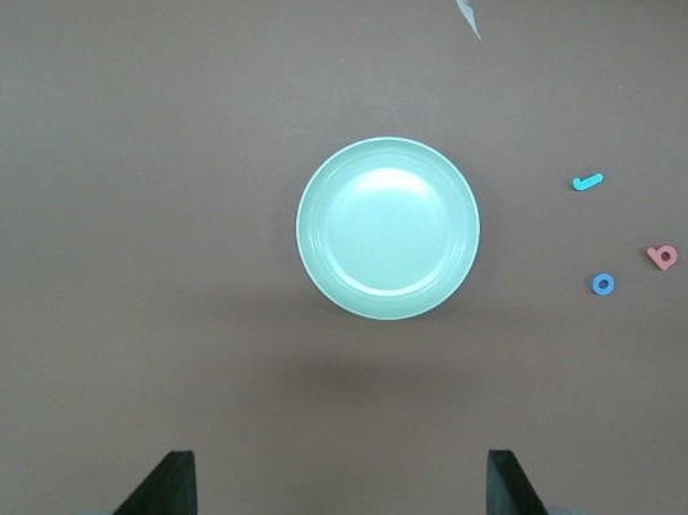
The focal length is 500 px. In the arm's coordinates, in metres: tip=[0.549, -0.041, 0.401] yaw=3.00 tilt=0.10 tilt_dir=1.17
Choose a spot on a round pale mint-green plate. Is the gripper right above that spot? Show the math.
Round pale mint-green plate: pixel (388, 227)
Going straight down, the gripper lands at: (374, 264)
Error right in the picture ~ 0.017 m
Error up in the picture ~ 0.042 m
Picture right, in the arm's axes = (cos(yaw), sin(yaw)) = (cos(3.00), sin(3.00)) = (-0.990, 0.141)
Picture up, in the arm's axes = (-sin(yaw), cos(yaw)) = (-0.141, -0.990)
Move = error right * picture right + error up * picture up = 0.017 * (-0.990, 0.141) + 0.042 * (-0.141, -0.990) = (-0.023, -0.039) m
New position = tip + move = (0.549, -0.041) + (-0.023, -0.039) = (0.526, -0.080) m
Distance to move = sqrt((-0.023)**2 + (-0.039)**2) = 0.045 m
Lined up (within 0.02 m)? 0.045 >= 0.02, so no
